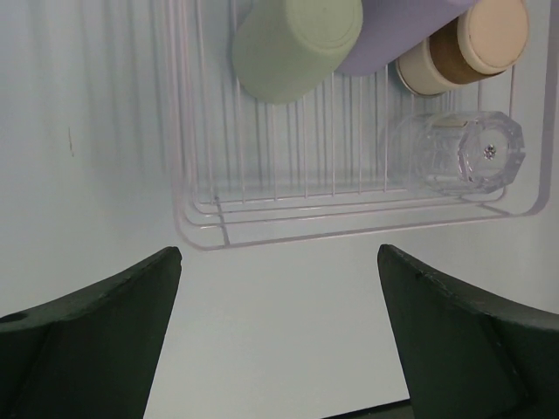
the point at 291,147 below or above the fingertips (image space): above
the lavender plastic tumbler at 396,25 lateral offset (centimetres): right by 8.1
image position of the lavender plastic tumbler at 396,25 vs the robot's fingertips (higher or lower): higher
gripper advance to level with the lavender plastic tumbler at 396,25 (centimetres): 16.5
